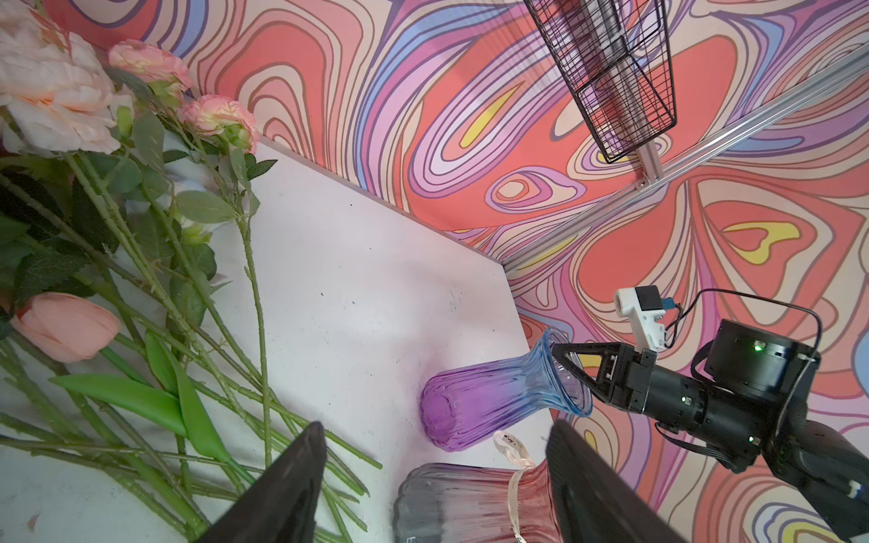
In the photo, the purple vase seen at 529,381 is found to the right of the gripper.
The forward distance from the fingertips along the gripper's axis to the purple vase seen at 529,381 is 228 mm.
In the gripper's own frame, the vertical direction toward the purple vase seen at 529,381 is down.
